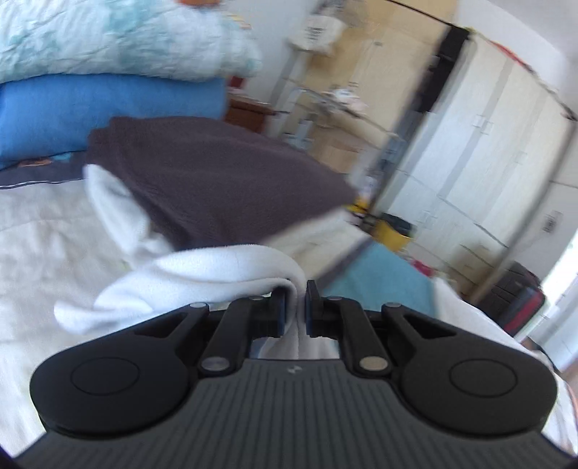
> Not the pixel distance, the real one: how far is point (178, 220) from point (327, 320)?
13.0 cm
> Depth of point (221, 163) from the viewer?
23.2 cm
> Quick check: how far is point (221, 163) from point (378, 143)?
173.0 cm
